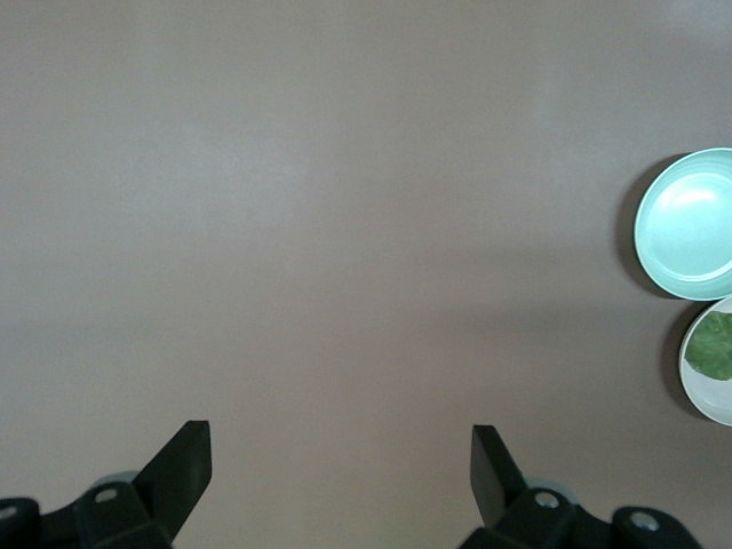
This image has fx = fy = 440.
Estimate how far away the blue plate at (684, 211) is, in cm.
58.0
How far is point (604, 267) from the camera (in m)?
0.61
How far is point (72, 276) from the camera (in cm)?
62.2
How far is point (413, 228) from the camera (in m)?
0.60
